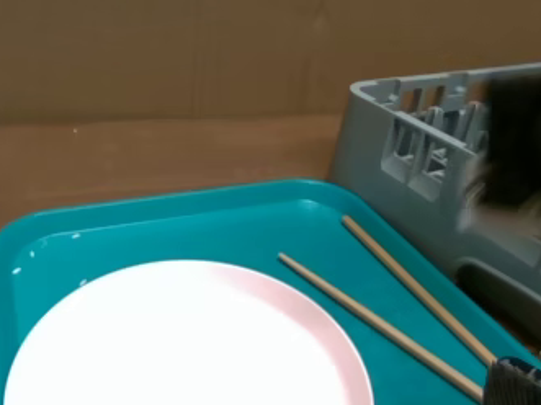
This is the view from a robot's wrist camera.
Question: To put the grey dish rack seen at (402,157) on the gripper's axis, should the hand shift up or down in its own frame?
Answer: down

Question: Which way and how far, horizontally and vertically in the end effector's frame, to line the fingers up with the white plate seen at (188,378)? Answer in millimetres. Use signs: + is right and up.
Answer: -24, -153

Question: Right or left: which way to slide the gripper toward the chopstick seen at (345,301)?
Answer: right

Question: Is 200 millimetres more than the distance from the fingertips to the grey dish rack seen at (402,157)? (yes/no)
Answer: no

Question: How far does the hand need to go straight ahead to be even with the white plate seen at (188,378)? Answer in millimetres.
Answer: 151

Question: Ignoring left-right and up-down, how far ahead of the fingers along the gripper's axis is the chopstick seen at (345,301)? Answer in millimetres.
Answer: 221

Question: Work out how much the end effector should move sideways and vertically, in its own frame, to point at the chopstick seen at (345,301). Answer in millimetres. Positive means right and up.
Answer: 77, -154

